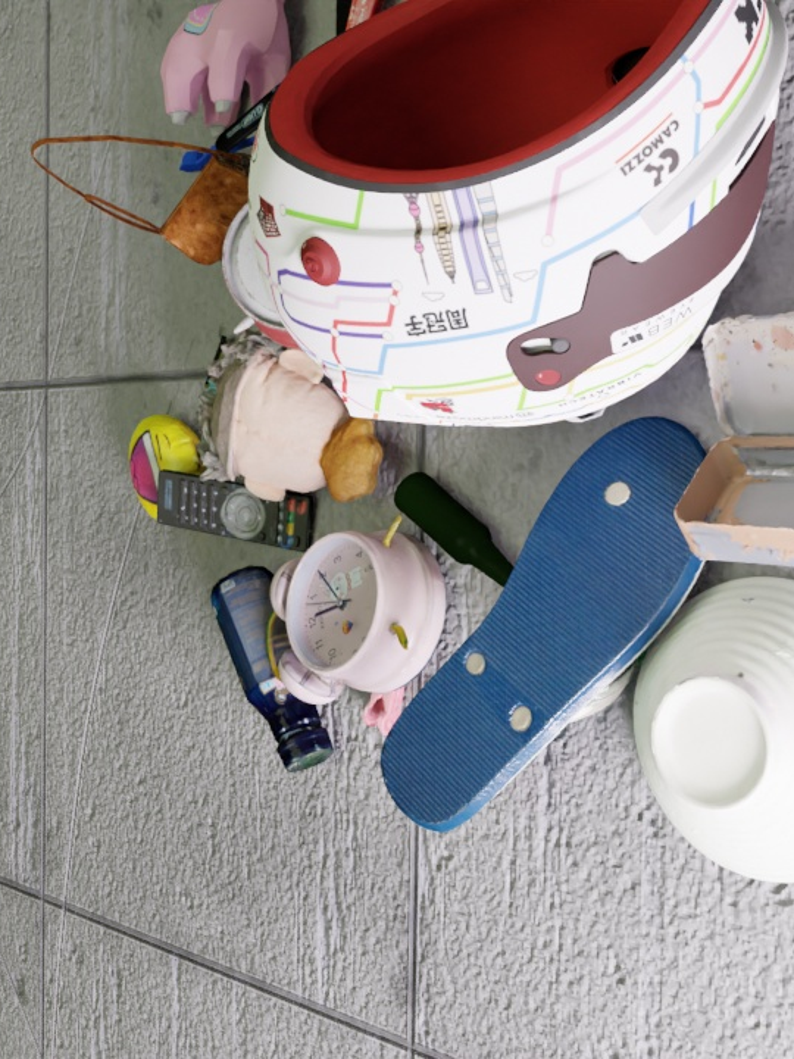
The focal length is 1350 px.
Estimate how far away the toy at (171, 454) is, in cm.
113.7
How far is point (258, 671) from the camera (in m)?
1.01
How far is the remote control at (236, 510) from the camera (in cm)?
107.1
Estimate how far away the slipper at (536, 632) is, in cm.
83.6
